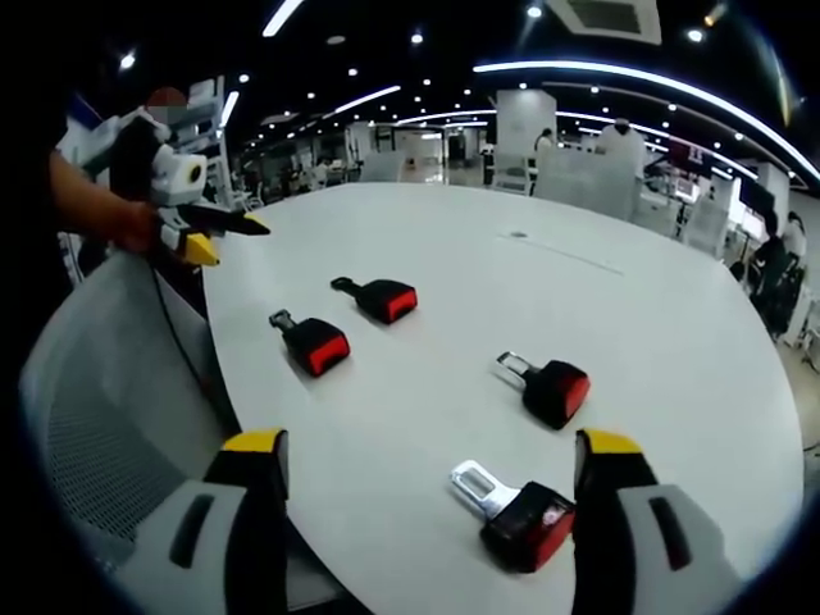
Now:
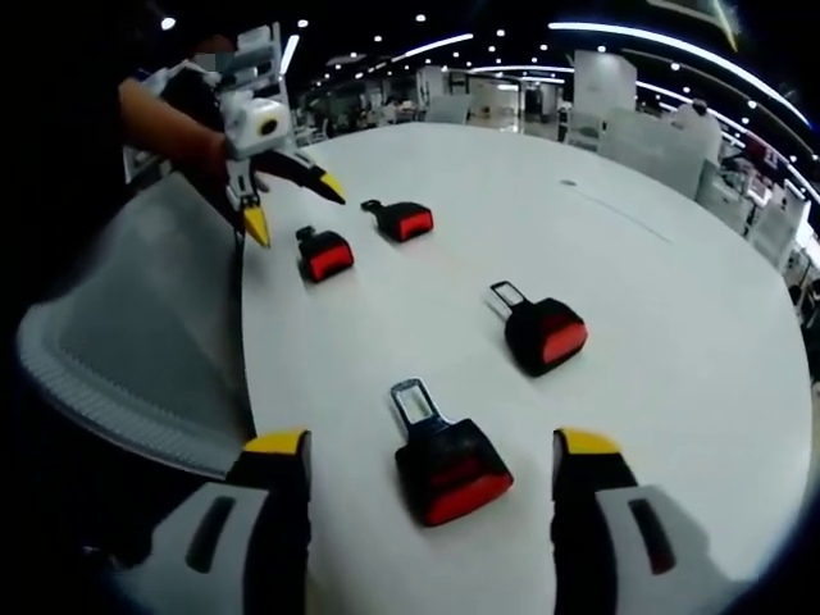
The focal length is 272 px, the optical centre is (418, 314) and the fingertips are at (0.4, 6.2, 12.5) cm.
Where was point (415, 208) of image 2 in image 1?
[398, 286]
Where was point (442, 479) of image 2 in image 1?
[534, 535]
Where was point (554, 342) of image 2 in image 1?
[571, 399]
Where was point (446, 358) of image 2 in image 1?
[477, 434]
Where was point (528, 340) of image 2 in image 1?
[549, 402]
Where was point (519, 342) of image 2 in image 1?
[540, 406]
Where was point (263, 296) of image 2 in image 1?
[256, 395]
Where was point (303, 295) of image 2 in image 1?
[303, 391]
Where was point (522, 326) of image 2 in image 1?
[539, 391]
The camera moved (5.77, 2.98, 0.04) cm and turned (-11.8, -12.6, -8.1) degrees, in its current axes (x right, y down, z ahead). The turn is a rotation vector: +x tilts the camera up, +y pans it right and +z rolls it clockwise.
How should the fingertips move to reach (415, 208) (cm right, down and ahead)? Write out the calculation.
Match in image 1: (398, 286)
Lens distortion: small
Without the rotation = (398, 286) rotated by (11.8, 12.6, 8.1) degrees = (467, 228)
Shift in x = 467 - 415 = 52 px
Pixels from centre = 467 - 418 = 49 px
Depth = (focal length · move right - pixels from centre · move ahead) / shift = (272 · 5.77 - 49 · 0.04) / 52 = (1569.44 - 1.96) / 52 = 1567.48 / 52 = 30.1 cm
Right of the camera ≈ -0.4 cm
Down from the camera ≈ -12.6 cm
From the fingertips = (right, down, depth) - fingertips = (-0.4, -12.6, 30.1) - (0.4, 6.2, 12.5) = (-0.8, -18.8, 17.6) cm
Between the fingers? no
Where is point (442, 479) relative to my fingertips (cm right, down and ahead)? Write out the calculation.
Match in image 1: (534, 535)
Lens distortion: too large to triangulate
Depth ≈ 10.6 cm
Right of the camera ≈ 1.1 cm
Down from the camera ≈ 7.4 cm
From the fingertips = (right, down, depth) - fingertips = (1.1, 7.4, 10.6) - (0.4, 6.2, 12.5) = (0.7, 1.2, -1.9) cm
Between the fingers? maybe
